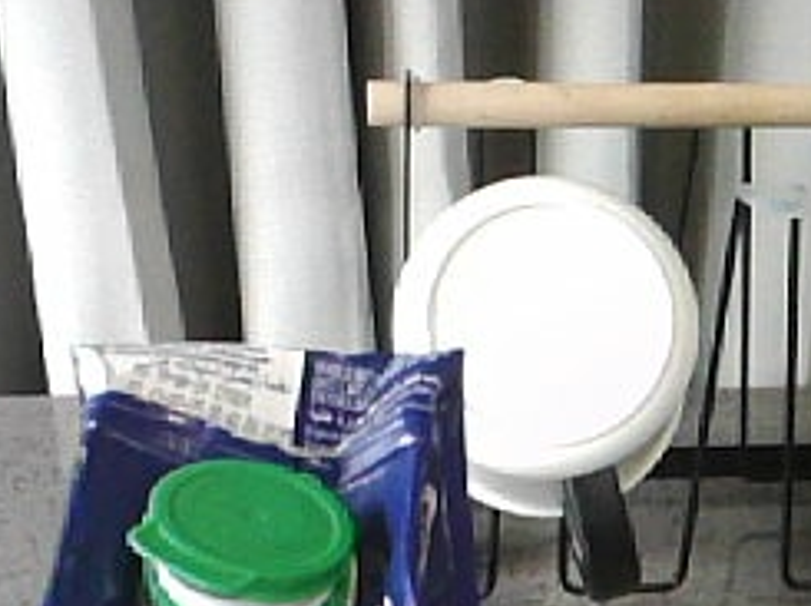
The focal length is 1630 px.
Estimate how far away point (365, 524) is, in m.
0.257
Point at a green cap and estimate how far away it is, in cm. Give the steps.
Location: (243, 544)
Edges: (137, 553), (352, 553)
Size in the image = 352 - 137 = 215 px
Real size ≈ 3.0 cm
Distance = focal length · real size / size in the image = 1630 · 3.0 / 215 = 22.7 cm
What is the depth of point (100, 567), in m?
0.239
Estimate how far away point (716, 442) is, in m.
0.642
